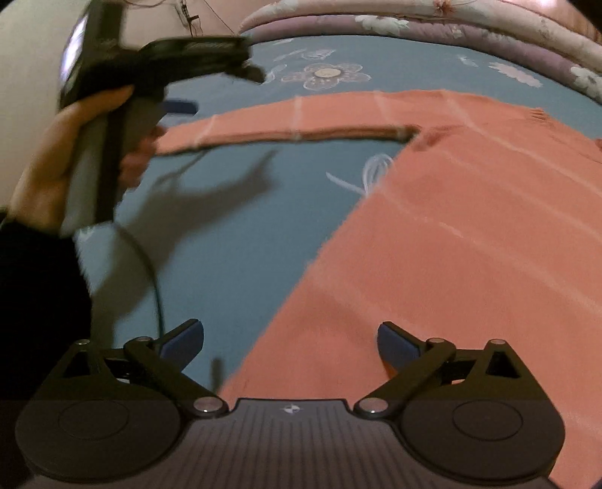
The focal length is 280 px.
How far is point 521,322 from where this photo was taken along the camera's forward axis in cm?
12.7

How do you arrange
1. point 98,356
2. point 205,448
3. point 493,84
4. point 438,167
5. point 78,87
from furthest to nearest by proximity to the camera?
point 493,84
point 438,167
point 78,87
point 98,356
point 205,448

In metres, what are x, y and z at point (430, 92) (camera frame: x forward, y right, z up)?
(0.315, 0.200, 0.239)

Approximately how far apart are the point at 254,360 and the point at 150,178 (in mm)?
297

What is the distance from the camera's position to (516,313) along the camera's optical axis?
13.2 cm

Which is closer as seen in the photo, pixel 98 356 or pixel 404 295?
pixel 98 356

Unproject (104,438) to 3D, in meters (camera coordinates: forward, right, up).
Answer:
(0.039, -0.038, -0.037)

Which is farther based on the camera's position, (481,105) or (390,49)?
(390,49)

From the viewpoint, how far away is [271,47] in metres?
0.762

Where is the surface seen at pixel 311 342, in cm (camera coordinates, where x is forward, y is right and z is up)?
(15.6, 1.2, -4.8)

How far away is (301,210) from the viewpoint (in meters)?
0.230

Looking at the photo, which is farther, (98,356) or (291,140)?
(291,140)

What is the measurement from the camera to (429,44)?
56.9 cm

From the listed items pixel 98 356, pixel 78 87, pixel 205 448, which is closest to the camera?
pixel 205 448

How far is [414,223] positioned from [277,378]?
0.140 metres

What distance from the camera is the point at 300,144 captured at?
0.295 m

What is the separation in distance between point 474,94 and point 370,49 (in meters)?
0.398

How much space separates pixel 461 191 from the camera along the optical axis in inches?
7.87

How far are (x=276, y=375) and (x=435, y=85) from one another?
48.0cm

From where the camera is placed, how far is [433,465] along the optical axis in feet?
0.119

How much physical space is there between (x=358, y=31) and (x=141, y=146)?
36.44 inches

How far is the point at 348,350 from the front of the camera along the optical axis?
5.85 inches

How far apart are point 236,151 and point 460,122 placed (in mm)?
277
